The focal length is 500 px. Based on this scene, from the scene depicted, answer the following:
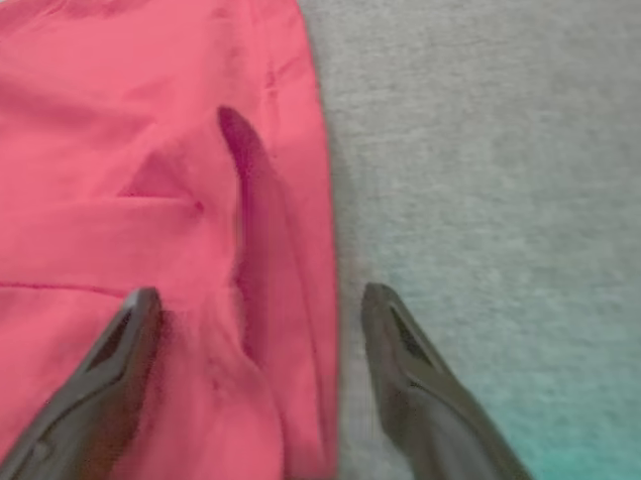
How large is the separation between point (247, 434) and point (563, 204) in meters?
0.077

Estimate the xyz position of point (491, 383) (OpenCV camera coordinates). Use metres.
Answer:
(0.029, 0.024, 0.087)

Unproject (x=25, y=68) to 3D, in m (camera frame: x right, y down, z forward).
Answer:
(-0.105, -0.062, 0.166)

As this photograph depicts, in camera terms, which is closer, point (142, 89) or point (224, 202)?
point (224, 202)

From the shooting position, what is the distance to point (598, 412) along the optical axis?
0.271 ft

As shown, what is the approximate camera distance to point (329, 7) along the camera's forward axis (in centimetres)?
17.3

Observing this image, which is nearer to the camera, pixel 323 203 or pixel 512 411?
pixel 512 411

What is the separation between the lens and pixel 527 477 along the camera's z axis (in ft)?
0.227

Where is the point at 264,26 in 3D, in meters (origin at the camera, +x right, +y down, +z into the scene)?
(-0.018, -0.069, 0.162)

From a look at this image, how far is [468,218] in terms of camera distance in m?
0.108

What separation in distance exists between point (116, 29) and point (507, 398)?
18.7cm

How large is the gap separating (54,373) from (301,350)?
5.2cm

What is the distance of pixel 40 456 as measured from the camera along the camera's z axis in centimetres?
6.4

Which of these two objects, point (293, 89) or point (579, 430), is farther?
point (293, 89)

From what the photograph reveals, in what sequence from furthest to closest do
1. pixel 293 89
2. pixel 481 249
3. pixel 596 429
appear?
pixel 293 89 → pixel 481 249 → pixel 596 429

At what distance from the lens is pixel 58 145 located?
144 mm

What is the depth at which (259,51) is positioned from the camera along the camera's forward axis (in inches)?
6.08

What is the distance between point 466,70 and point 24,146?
0.132 meters

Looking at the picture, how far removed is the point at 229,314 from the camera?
0.294ft

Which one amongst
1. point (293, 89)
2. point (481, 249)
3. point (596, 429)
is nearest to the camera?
point (596, 429)

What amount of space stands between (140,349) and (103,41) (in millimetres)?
144

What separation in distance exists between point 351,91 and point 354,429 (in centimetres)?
9.1

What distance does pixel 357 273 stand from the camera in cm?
10.3
